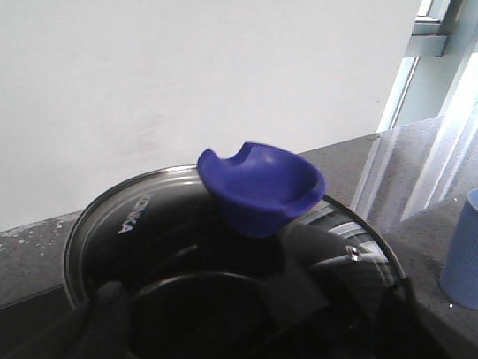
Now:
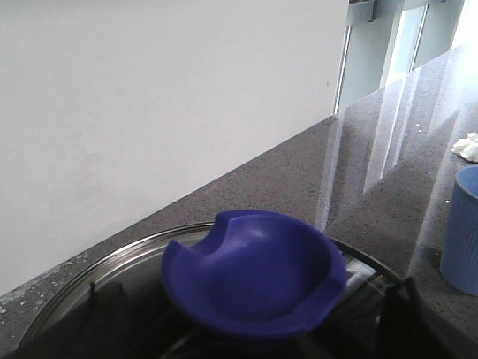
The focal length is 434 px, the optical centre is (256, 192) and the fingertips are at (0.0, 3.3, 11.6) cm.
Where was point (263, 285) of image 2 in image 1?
[265, 191]
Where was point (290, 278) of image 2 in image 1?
[284, 191]
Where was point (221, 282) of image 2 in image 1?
[236, 183]
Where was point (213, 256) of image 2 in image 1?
[235, 167]
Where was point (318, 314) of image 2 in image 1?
[295, 209]
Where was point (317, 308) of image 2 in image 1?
[296, 207]
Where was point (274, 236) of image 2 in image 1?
[280, 164]
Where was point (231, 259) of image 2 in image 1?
[247, 172]
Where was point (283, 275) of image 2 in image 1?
[280, 189]
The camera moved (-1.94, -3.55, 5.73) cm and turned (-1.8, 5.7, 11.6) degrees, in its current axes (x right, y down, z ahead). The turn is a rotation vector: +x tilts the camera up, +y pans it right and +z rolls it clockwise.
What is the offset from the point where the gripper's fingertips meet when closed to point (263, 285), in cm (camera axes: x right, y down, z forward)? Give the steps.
Same point in image 1: (265, 191)
Lens distortion: small
Without the rotation = (265, 191) rotated by (1.8, -5.7, -11.6) degrees = (220, 180)
Parallax in y = 180 - 285 = -105 px
Pixels from centre = 180 - 192 = -12 px
Depth = (focal length · move down - pixels from centre · move ahead) / parallax = (434 · (-3.55) - (-12) · 5.73) / (-105) = (-1540.7 - (-68.76)) / (-105) = -1471.94 / (-105) = 14.0 cm
Right of the camera = (x - centre x) · depth / focal length = (263 - 256) · 14.0 / 434 = 0.2 cm
Down from the camera = (y - centre y) · depth / focal length = (285 - 192) · 14.0 / 434 = 3.0 cm
From the fingertips = (right, down, depth) - fingertips = (0.2, 3.0, 14.0) - (0.0, 3.3, 11.6) = (0.2, -0.3, 2.4) cm
Between the fingers? no
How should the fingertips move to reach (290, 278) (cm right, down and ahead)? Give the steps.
Same point in image 1: (284, 191)
Lens distortion: small
Without the rotation = (284, 191) rotated by (1.8, -5.7, -11.6) degrees = (239, 176)
Parallax in y = 176 - 278 = -102 px
Pixels from centre = 176 - 192 = -16 px
Depth = (focal length · move down - pixels from centre · move ahead) / parallax = (434 · (-3.55) - (-16) · 5.73) / (-102) = (-1540.7 - (-91.68)) / (-102) = -1449.02 / (-102) = 14.2 cm
Right of the camera = (x - centre x) · depth / focal length = (290 - 256) · 14.2 / 434 = 1.1 cm
Down from the camera = (y - centre y) · depth / focal length = (278 - 192) · 14.2 / 434 = 2.8 cm
From the fingertips = (right, down, depth) - fingertips = (1.1, 2.8, 14.2) - (0.0, 3.3, 11.6) = (1.1, -0.5, 2.6) cm
Between the fingers? no
